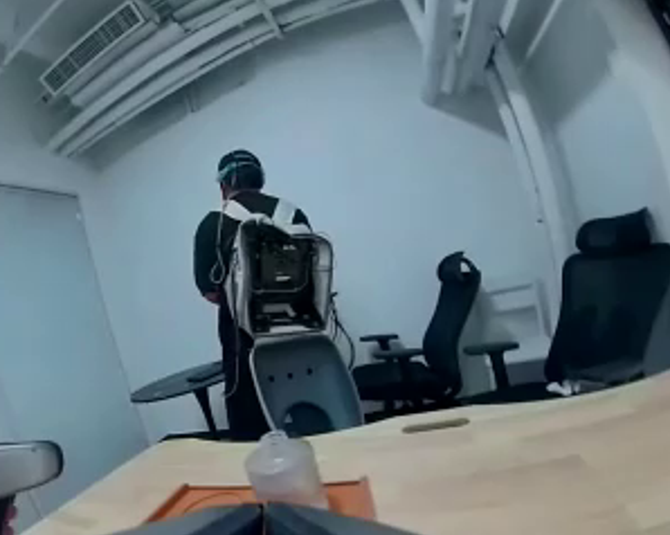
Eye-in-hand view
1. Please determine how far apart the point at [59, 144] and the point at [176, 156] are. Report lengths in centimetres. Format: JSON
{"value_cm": 97}
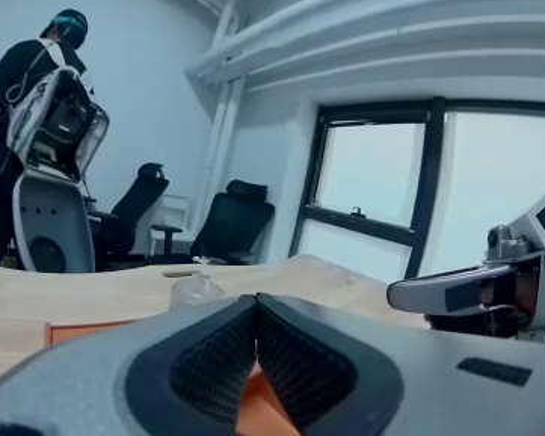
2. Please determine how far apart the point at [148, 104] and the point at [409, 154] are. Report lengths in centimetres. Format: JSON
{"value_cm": 215}
